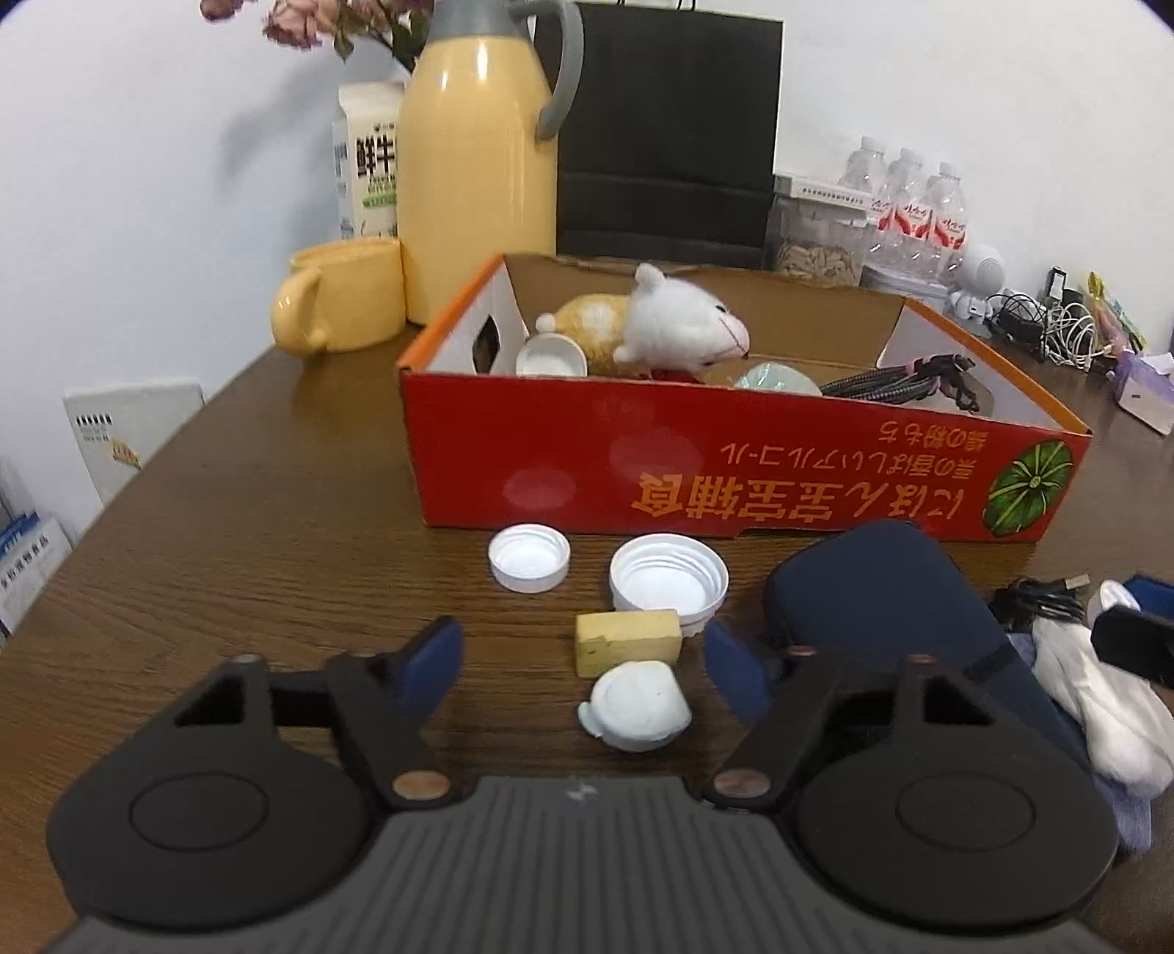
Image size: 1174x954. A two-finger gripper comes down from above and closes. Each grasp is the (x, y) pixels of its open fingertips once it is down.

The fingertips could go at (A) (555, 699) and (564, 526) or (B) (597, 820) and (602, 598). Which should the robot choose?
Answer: B

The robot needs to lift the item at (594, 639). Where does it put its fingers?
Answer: [[621, 602], [640, 809]]

